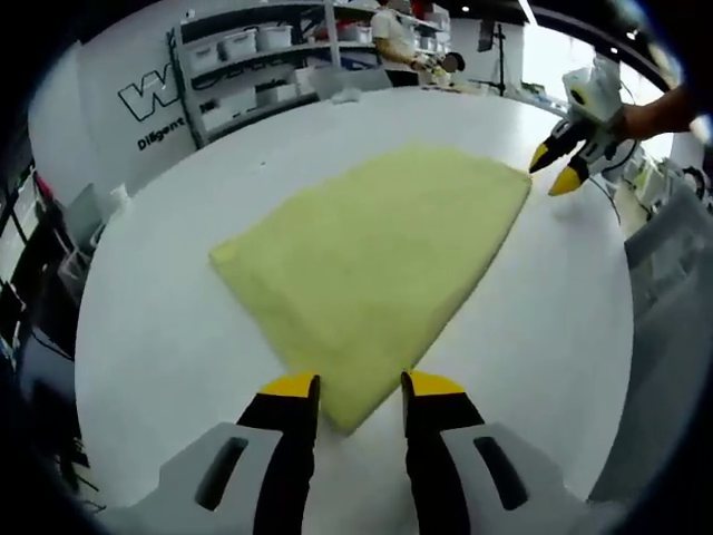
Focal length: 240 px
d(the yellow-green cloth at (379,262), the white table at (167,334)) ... 20.7 centimetres
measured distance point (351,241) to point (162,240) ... 30.5 centimetres
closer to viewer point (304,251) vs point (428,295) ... point (428,295)
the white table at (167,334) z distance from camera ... 15.8 centimetres
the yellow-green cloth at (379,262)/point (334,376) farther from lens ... the yellow-green cloth at (379,262)
